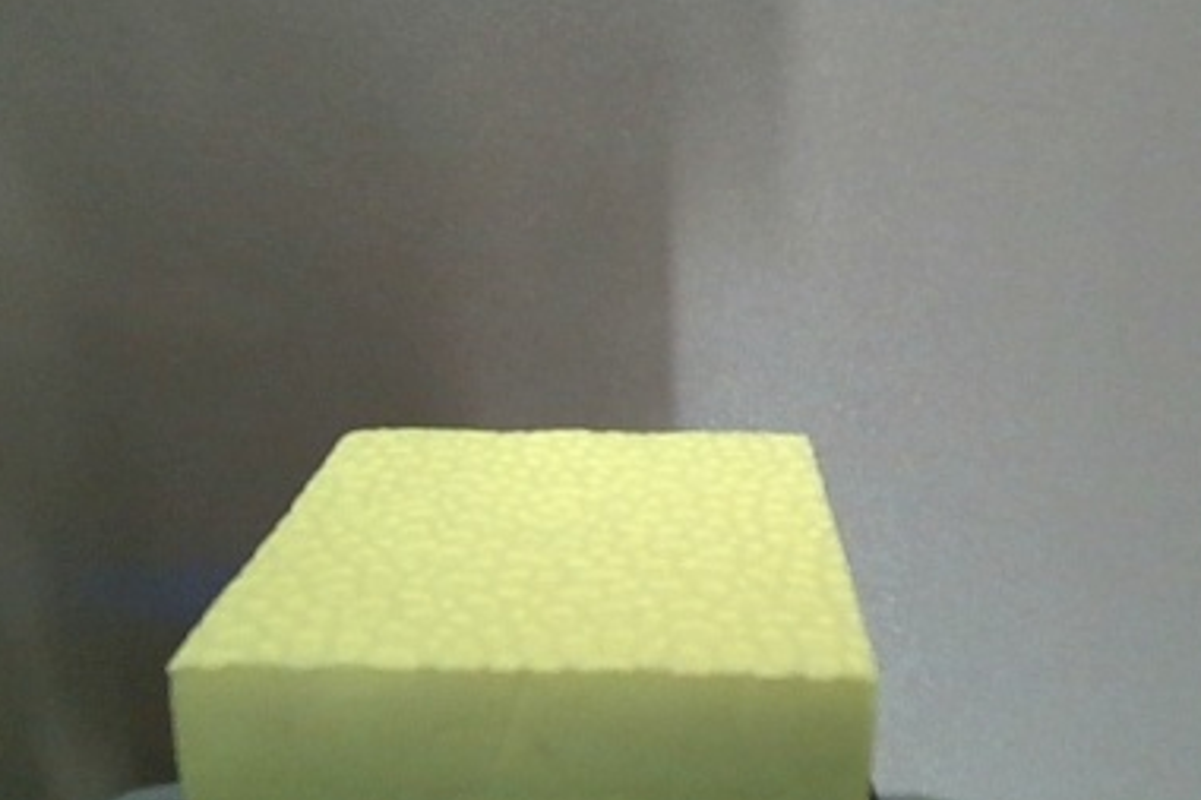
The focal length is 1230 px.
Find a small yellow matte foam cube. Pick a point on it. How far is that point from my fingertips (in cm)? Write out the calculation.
Where the fingertips would meet: pixel (568, 767), depth ≈ 16.4 cm
Small yellow matte foam cube: pixel (526, 678), depth ≈ 10.0 cm
Forward = object depth - fingertip depth = 10.0 - 16.4 = -6.4 cm
Right of the fingertips ≈ 0.1 cm
Down from the fingertips ≈ -3.2 cm
Straight-line distance = sqrt(forward^2 + right^2 + down^2) = sqrt((-6.4)^2 + 0.1^2 + (-3.2)^2) = 7.2 cm
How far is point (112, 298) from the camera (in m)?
0.232
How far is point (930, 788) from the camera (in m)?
0.260
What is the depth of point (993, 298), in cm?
23.6
